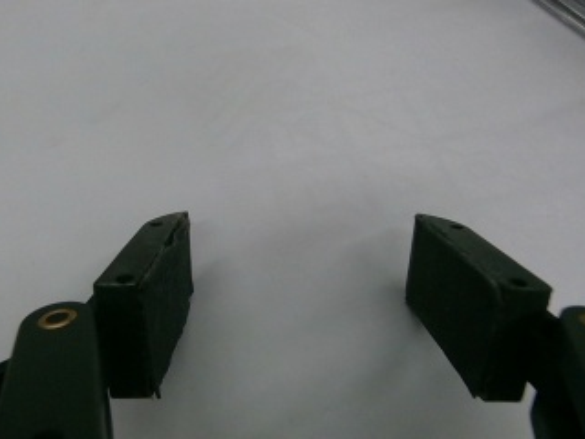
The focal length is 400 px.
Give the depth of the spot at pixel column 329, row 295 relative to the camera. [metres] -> 0.155 m
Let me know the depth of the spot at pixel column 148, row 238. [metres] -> 0.092 m
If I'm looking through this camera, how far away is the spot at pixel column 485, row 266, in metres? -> 0.089 m
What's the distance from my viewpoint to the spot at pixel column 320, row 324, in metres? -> 0.147 m
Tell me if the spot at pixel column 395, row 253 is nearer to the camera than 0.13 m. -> No
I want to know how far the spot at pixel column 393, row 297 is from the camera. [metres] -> 0.160 m
